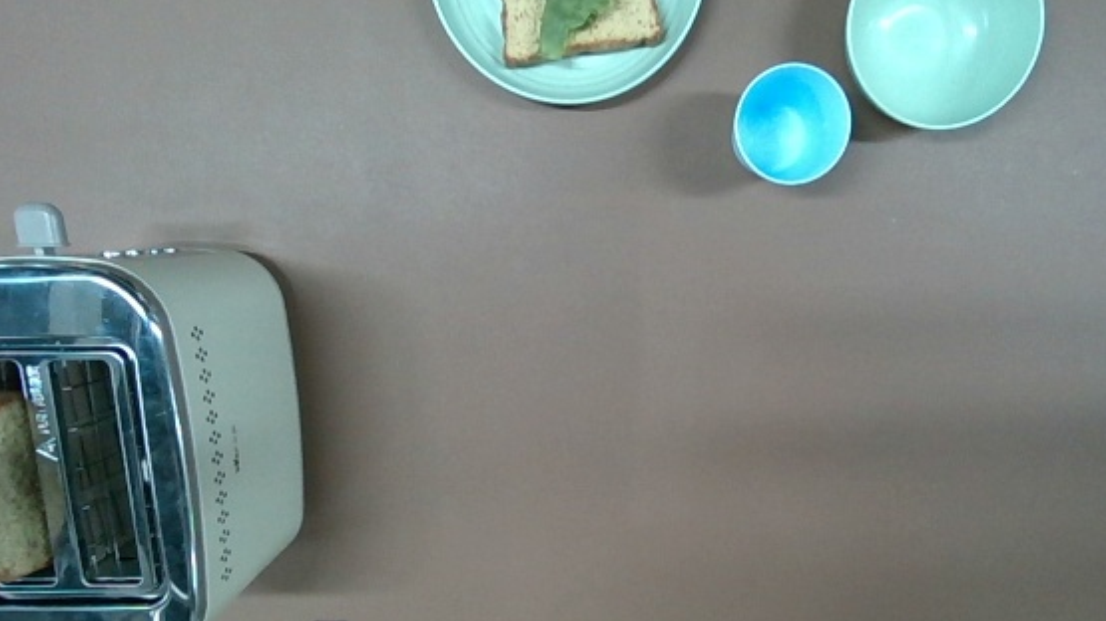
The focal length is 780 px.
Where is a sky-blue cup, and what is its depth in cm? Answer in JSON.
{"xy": [792, 122], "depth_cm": 56.2}
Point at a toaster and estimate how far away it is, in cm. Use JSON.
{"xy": [146, 355], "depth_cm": 44.5}
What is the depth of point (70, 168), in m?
0.588
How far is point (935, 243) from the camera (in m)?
0.605
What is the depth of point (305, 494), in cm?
64.2
